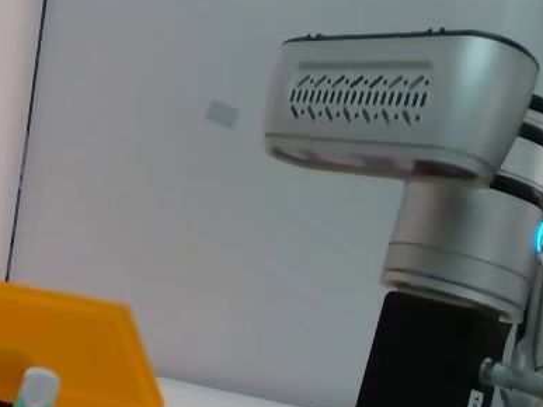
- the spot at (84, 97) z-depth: 845 mm.
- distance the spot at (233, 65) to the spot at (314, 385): 316 mm.
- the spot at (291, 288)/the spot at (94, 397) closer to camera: The spot at (94, 397).
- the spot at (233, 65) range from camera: 820 mm.
